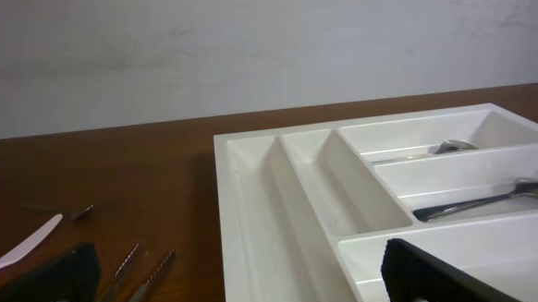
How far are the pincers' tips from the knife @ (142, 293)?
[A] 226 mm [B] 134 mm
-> [A]
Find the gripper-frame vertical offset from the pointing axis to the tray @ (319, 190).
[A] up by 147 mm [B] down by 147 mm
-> [B]
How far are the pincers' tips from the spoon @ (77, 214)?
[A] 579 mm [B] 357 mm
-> [B]
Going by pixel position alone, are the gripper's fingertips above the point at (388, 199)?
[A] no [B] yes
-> [A]
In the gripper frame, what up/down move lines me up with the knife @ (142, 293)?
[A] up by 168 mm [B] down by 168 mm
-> [B]
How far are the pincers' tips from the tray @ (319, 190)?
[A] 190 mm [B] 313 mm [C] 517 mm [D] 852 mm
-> [B]
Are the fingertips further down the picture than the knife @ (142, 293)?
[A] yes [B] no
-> [B]
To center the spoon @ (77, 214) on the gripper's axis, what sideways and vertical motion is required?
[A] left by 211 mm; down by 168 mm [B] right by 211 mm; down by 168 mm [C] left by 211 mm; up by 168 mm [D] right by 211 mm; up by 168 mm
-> [A]
